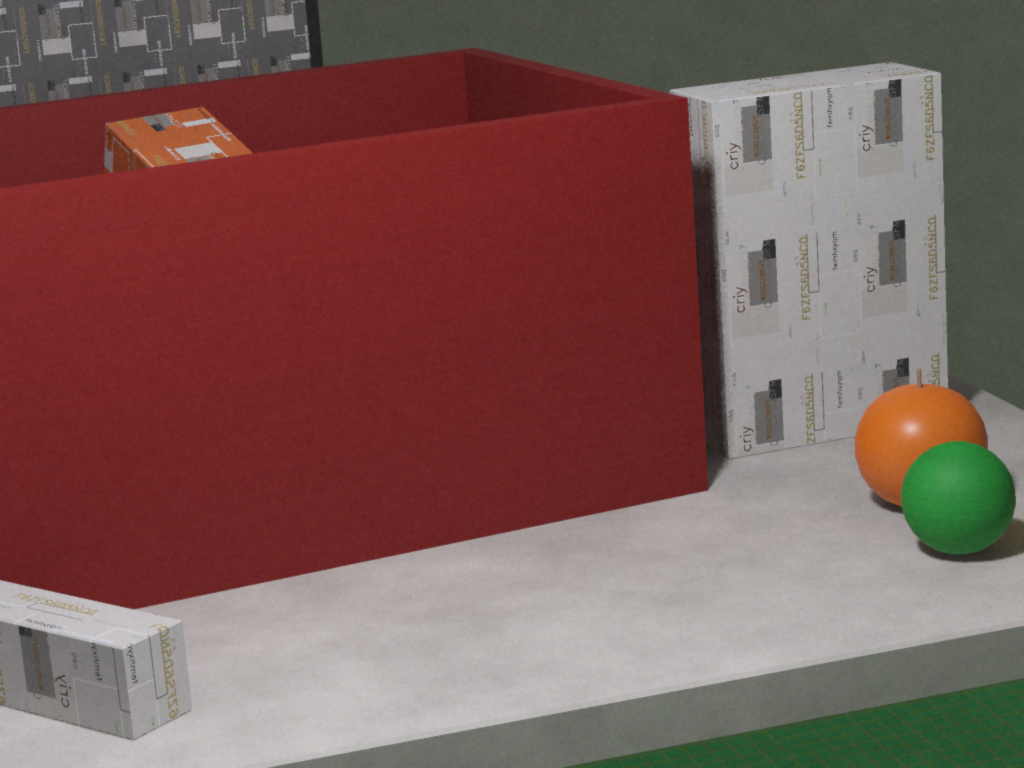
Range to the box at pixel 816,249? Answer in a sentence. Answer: From the look of it, the box at pixel 816,249 is 1.346 meters from the camera.
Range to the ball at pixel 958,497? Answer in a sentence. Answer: The distance between the lens and the ball at pixel 958,497 is 1.149 meters.
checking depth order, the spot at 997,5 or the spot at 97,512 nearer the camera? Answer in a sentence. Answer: Measured from the camera, the closer of the spot at 997,5 and the spot at 97,512 is the spot at 97,512.
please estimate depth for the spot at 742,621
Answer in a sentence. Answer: The spot at 742,621 is at a depth of 1.113 meters.
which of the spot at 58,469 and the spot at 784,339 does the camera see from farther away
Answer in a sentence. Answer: Of the spot at 58,469 and the spot at 784,339, the more distant from the viewpoint is the spot at 784,339.
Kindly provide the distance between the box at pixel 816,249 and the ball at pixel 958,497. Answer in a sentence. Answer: As the crow flies, the box at pixel 816,249 to the ball at pixel 958,497 is 0.241 meters.
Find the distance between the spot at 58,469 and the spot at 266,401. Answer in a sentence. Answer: The direct distance between the spot at 58,469 and the spot at 266,401 works out to 0.110 meters.
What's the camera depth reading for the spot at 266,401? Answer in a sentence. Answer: The depth of the spot at 266,401 is 1.192 meters.
